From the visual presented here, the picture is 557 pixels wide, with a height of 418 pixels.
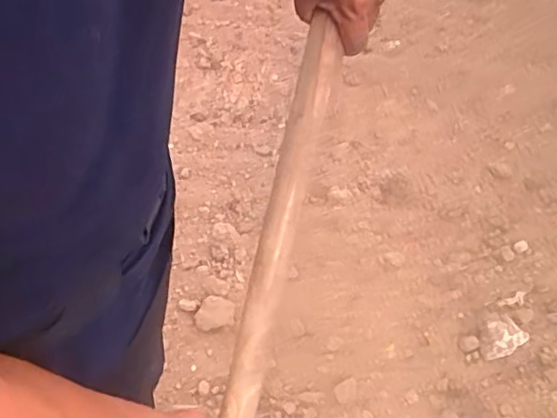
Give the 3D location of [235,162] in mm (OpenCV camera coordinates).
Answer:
(-153, -161, 2025)

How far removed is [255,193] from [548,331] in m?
0.952

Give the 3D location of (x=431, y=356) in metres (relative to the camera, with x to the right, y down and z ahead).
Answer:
(0.383, 0.369, 1.460)

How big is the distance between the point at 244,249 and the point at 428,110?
3.560 ft

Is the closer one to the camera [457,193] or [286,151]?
[286,151]

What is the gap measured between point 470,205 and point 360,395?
84.2 cm

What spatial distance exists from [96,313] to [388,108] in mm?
1979

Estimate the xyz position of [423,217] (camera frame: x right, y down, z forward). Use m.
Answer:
(0.460, 0.027, 1.867)

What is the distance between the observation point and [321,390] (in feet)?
4.473

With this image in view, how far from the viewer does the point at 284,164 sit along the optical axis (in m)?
0.569

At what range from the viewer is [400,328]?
4.894 feet

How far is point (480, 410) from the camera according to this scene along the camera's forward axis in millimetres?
1375

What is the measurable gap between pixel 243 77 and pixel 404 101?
0.654m

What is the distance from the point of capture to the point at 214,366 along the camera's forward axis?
142.0 cm

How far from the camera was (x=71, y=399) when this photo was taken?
1.374 feet

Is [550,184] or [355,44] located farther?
[550,184]

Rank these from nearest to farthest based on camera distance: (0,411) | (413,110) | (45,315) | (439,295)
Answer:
(0,411)
(45,315)
(439,295)
(413,110)

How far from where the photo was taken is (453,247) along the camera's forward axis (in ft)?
5.847

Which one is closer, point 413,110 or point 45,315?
point 45,315

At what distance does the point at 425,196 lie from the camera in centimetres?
193.0

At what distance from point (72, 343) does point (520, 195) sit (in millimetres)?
1751

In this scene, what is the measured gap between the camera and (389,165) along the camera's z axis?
2047mm

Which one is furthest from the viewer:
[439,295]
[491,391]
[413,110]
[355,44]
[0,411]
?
[413,110]
